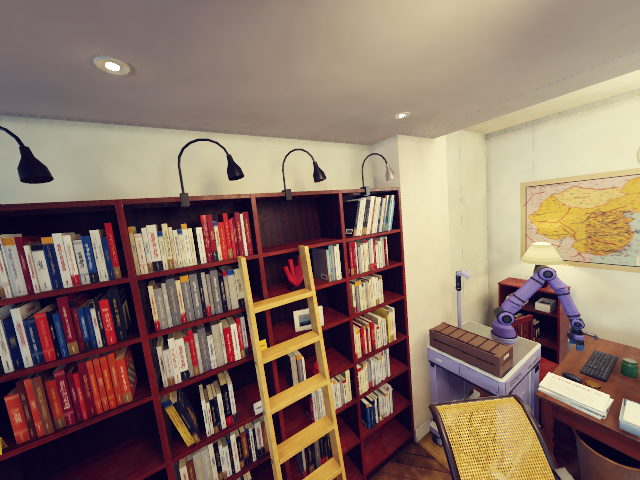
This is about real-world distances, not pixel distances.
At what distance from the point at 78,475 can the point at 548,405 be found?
2.811m

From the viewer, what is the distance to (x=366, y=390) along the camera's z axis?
1866 mm

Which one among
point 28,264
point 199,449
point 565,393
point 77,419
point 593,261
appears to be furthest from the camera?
point 593,261

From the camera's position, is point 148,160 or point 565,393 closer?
point 148,160

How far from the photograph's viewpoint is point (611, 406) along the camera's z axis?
5.074 feet

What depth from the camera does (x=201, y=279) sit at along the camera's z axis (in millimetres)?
1237

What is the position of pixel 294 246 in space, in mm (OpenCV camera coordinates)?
(-164, 42, 1530)

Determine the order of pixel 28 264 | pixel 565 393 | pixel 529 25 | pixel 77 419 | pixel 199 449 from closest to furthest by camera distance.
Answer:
pixel 529 25 → pixel 28 264 → pixel 77 419 → pixel 199 449 → pixel 565 393

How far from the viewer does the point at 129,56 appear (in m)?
0.757

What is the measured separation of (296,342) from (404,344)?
120.1 cm

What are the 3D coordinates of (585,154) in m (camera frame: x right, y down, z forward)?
(2.746, -0.884, 2.464)

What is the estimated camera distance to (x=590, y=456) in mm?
1638

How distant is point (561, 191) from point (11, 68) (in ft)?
13.532

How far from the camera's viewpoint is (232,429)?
131.8 centimetres

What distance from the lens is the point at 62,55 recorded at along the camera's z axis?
0.726 metres

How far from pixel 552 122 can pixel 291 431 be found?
3918 millimetres

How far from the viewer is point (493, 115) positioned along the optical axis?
1660mm

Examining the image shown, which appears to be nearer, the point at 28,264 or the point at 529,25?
the point at 529,25

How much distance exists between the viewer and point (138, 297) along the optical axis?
1.067 m

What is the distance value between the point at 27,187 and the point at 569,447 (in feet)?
13.426

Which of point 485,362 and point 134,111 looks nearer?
point 134,111

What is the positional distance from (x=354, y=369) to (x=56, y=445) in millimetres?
1653

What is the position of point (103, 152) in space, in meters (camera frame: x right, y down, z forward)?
(-1.097, -0.443, 1.207)
